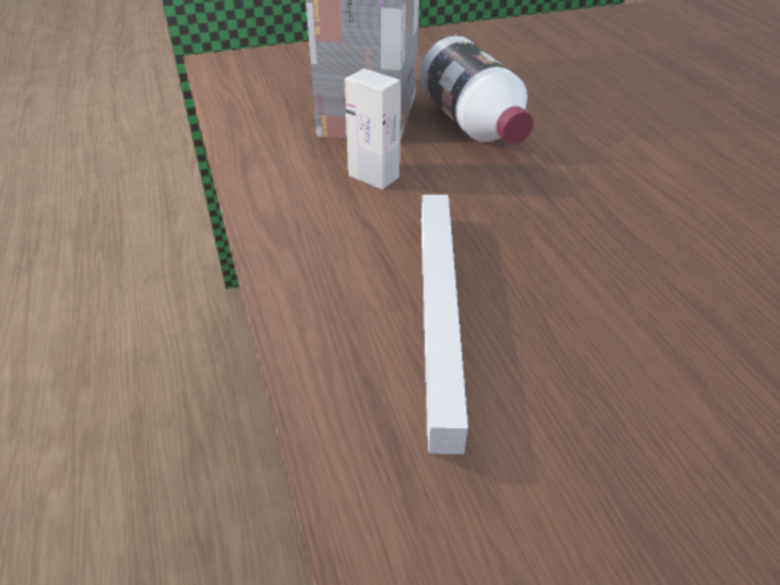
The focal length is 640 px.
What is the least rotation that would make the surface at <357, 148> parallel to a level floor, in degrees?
90
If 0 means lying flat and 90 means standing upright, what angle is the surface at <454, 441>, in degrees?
90
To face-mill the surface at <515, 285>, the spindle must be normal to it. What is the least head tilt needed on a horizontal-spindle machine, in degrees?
90
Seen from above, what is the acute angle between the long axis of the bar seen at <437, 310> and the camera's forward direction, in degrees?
1
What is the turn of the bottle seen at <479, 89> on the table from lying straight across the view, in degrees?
68
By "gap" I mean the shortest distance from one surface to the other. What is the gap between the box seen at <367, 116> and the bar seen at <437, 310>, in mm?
53
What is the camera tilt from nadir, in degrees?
48
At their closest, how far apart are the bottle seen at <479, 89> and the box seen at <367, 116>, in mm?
78
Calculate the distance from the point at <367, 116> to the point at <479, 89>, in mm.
116
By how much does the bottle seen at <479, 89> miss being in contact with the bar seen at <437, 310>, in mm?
99
